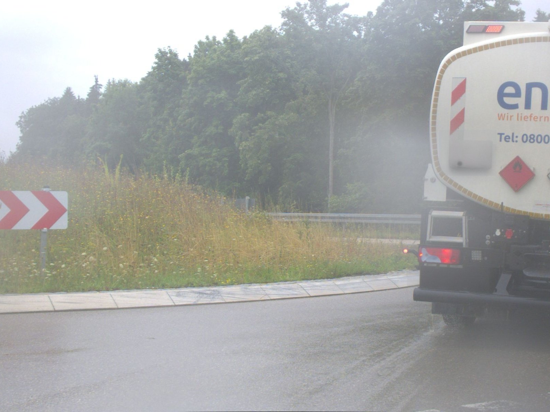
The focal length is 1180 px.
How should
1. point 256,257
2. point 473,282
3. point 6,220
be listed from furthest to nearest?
point 256,257 → point 6,220 → point 473,282

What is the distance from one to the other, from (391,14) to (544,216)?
2347 mm

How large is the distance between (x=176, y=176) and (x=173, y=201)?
33cm

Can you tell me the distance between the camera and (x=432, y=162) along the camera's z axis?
11.1 m

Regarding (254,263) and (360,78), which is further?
(254,263)

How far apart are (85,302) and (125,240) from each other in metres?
0.97

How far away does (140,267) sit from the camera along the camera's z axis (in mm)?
15598

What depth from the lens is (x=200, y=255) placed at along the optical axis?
51.7ft

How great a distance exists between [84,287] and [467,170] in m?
6.29

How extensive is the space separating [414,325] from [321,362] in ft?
3.23

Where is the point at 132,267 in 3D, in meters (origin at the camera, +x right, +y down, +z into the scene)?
(-1.88, 0.81, 15.58)

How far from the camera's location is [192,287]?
51.0 ft

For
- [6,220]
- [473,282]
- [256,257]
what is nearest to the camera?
[473,282]

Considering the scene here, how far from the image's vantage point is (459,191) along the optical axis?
1108cm

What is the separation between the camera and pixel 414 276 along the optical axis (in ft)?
35.7

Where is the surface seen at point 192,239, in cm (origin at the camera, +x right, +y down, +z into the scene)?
(-110, 45, 1575)

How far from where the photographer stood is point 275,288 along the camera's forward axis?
604 inches

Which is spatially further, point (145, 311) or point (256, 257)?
point (256, 257)

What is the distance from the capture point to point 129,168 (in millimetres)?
15650

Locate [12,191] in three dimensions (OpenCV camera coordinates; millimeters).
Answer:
(-3428, -186, 15399)

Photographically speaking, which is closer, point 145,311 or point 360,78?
point 360,78

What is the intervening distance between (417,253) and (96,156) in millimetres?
6006

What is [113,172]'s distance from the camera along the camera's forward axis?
15622 millimetres
